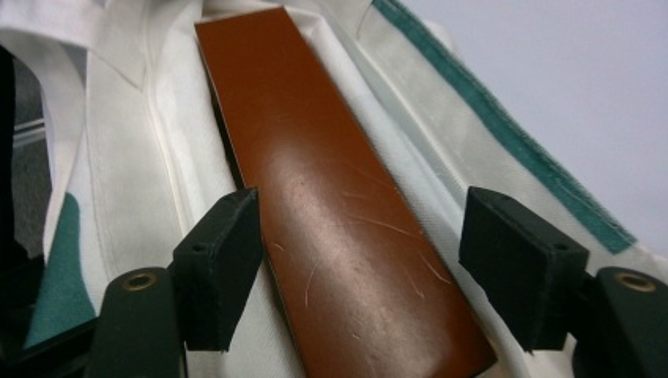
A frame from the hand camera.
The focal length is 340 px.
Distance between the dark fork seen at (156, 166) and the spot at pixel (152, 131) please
dark fork not visible
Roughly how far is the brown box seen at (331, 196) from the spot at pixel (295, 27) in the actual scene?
100 mm
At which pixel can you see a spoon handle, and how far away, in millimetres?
not visible
